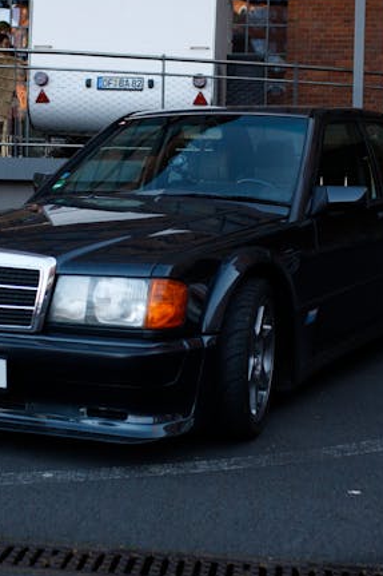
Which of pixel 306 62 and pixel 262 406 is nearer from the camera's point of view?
pixel 262 406

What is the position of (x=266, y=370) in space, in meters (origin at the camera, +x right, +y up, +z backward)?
(0.33, -0.36, -4.82)

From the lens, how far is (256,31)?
53.9 ft

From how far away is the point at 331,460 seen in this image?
178 inches

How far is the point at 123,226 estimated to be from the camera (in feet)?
15.5

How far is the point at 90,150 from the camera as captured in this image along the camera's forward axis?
19.8ft

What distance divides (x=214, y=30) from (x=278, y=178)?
7195mm

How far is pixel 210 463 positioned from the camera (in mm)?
4430

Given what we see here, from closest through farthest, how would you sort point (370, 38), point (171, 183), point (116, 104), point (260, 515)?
point (260, 515), point (171, 183), point (116, 104), point (370, 38)

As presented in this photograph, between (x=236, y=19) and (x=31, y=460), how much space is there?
13.1 meters

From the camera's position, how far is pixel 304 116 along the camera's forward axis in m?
5.61

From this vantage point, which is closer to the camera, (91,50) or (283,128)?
(283,128)

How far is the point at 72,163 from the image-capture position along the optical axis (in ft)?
19.7

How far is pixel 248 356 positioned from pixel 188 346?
39 cm

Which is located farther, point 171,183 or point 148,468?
point 171,183

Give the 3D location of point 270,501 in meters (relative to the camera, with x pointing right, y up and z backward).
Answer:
(0.28, -0.77, -3.98)

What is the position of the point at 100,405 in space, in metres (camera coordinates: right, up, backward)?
(-0.35, -0.46, -4.23)

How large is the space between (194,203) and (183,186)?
272mm

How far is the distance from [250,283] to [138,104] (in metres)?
6.54

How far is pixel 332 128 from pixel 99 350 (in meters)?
2.26

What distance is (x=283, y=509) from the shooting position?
3899 mm

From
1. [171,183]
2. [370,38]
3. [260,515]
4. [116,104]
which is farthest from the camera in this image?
[370,38]

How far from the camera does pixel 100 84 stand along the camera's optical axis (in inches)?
435
